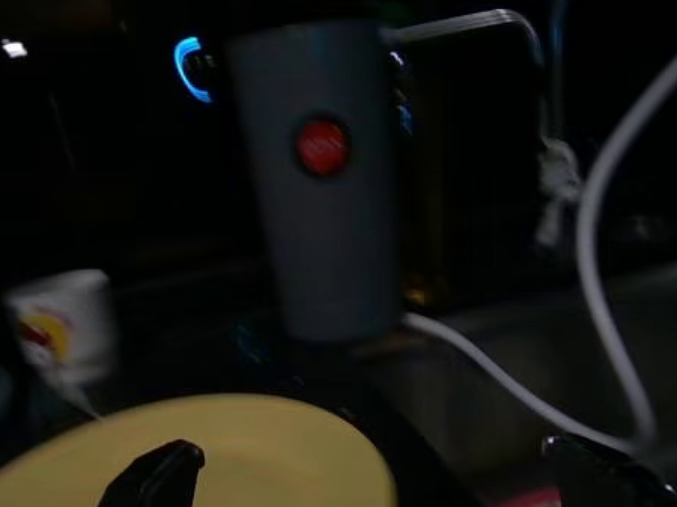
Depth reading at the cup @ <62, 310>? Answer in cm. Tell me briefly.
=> 47.5 centimeters or so.
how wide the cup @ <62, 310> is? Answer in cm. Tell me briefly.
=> About 7.3 centimeters across.
